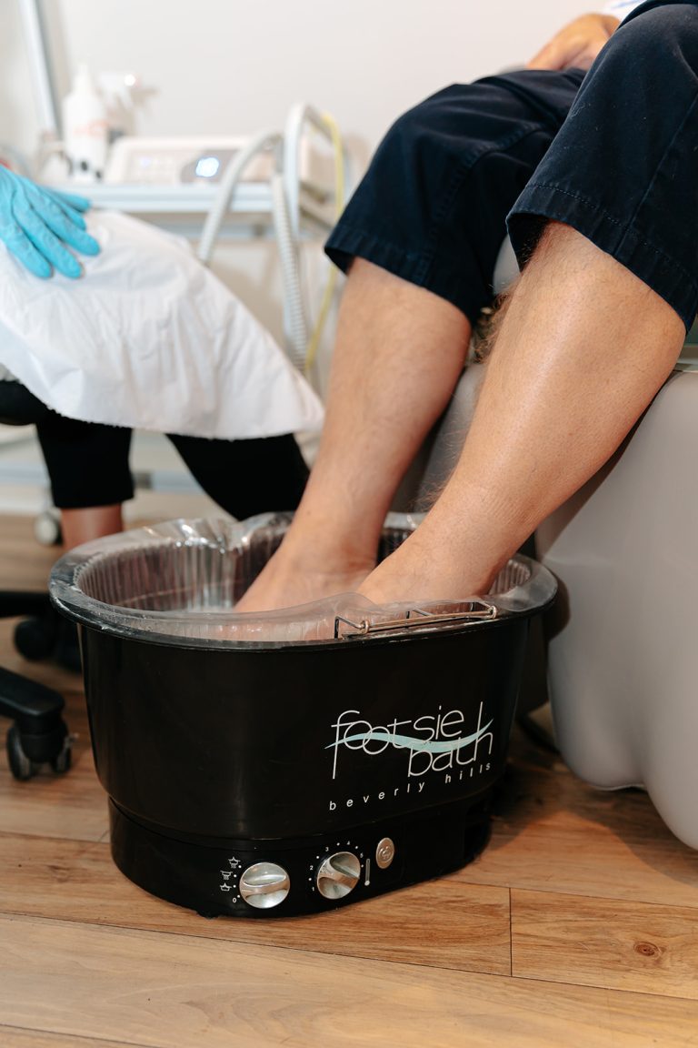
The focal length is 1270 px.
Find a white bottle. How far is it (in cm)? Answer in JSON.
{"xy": [84, 129], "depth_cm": 204.4}
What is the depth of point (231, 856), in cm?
103.5
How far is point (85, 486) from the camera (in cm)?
142.6
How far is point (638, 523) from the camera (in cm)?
105.7
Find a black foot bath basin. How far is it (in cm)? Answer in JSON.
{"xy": [289, 720], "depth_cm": 99.6}
